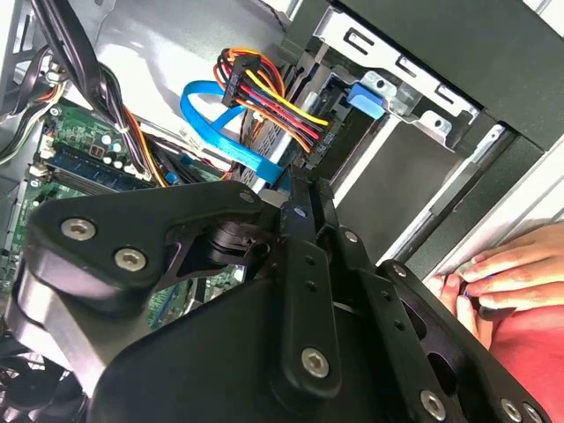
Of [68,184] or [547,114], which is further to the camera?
[68,184]

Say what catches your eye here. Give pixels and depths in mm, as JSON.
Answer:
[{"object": "disk", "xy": [344, 133], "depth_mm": 170}]

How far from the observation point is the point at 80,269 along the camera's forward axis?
65mm

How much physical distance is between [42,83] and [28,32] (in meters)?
0.034

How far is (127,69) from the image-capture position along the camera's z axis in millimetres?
285

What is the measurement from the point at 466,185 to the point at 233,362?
0.151 m

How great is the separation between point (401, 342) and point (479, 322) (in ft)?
1.375

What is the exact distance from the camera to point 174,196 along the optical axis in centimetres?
9.6

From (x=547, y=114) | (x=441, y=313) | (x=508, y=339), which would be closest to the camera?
(x=441, y=313)

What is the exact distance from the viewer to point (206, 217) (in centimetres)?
9.7

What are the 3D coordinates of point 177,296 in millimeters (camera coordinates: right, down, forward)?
(-107, 91, 362)

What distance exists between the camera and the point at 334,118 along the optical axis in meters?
0.159

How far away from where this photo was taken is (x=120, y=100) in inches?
8.91

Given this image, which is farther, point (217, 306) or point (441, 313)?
point (441, 313)

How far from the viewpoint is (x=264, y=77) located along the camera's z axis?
17.6cm

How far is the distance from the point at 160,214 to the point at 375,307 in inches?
2.34

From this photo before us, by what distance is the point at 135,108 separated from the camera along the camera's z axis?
301 millimetres

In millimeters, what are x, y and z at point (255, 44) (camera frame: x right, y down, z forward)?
(-21, -135, 285)
